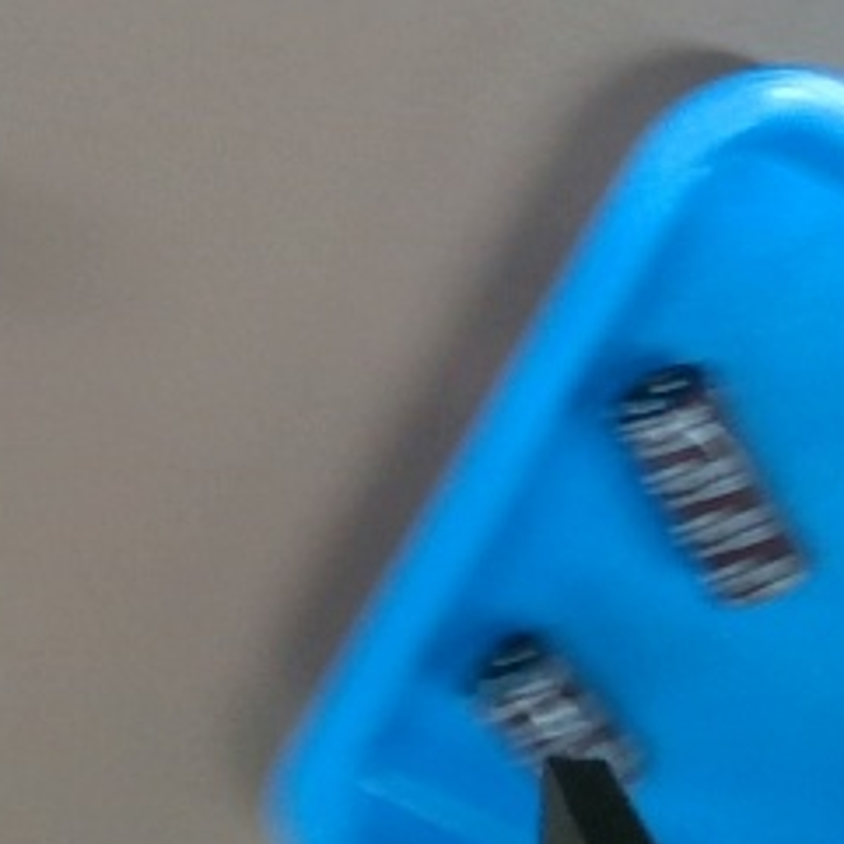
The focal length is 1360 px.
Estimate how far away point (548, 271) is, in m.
0.368
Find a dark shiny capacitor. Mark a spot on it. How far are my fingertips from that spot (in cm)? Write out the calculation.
Where the fingertips would meet: pixel (139, 829), depth ~ 16.4 cm
Dark shiny capacitor: pixel (691, 460), depth ~ 35.0 cm
Forward = object depth - fingertip depth = 35.0 - 16.4 = 18.6 cm
Right of the fingertips ~ 13.1 cm
Down from the fingertips ~ -2.5 cm
Straight-line distance = sqrt(forward**2 + right**2 + down**2) = sqrt(18.6**2 + 13.1**2 + (-2.5)**2) = 22.9 cm
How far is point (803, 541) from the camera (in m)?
0.379
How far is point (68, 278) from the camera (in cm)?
37.9
